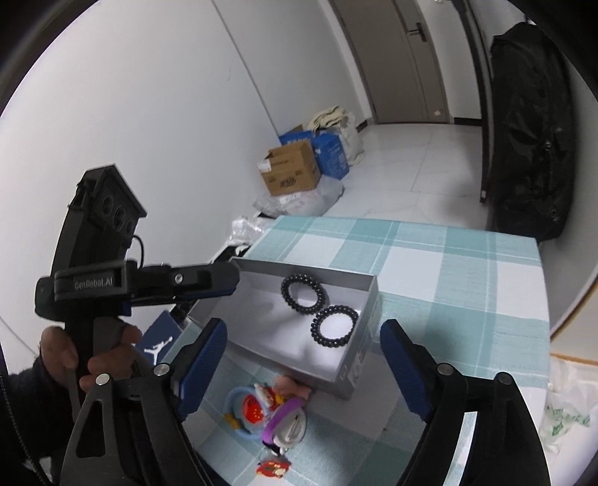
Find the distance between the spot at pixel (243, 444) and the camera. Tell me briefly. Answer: It's 162 millimetres away.
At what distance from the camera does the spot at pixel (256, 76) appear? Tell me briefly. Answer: Somewhere near 1017 millimetres.
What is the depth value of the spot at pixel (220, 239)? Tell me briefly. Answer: 1112 millimetres or so.
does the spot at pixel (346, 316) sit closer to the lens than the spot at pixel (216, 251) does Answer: Yes.
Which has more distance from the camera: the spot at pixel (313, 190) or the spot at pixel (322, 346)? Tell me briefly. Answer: The spot at pixel (313, 190) sits farther back.
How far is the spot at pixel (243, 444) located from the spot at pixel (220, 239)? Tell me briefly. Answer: About 1057 millimetres.
